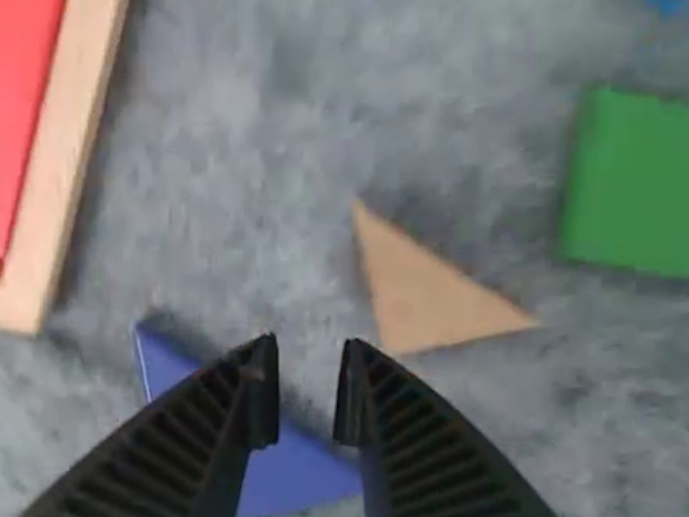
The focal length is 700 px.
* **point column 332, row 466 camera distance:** 6.3 in.
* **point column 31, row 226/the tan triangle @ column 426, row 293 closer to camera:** Point column 31, row 226.
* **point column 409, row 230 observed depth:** 6.1 in.
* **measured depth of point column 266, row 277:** 6.1 in.
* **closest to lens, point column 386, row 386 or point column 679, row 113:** Point column 386, row 386.
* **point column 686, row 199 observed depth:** 5.9 in.
